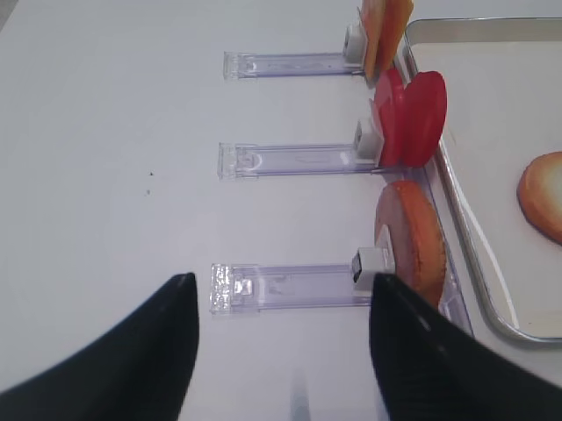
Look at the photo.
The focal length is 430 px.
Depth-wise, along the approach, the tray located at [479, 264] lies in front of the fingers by 185 mm.
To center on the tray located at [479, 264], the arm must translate right.
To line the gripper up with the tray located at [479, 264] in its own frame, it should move 152 mm right and 104 mm down.
